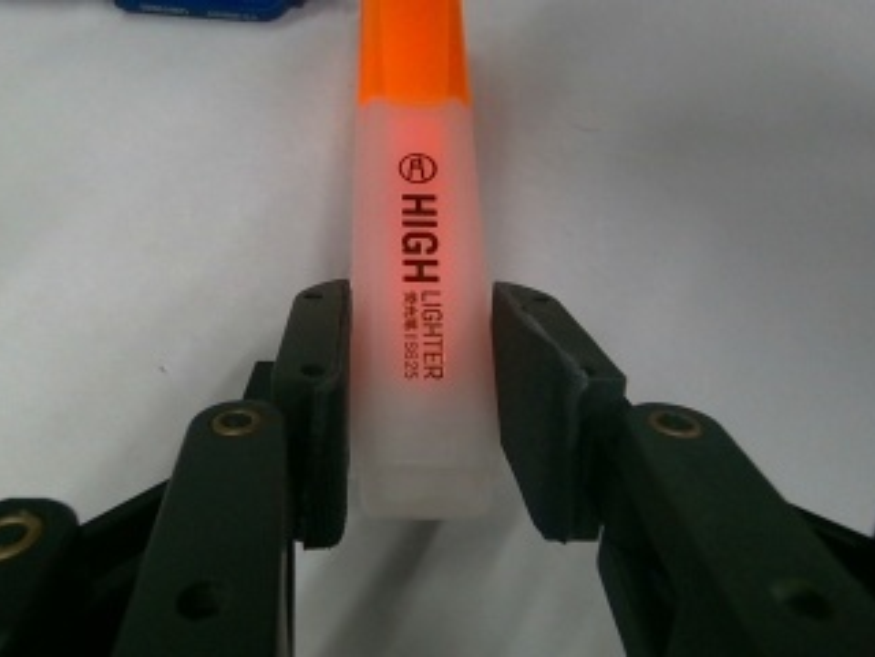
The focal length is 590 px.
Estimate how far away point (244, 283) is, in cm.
12.6
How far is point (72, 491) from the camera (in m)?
0.11
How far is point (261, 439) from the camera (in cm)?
6.9
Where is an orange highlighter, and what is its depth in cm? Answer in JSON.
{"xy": [422, 349], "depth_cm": 9.5}
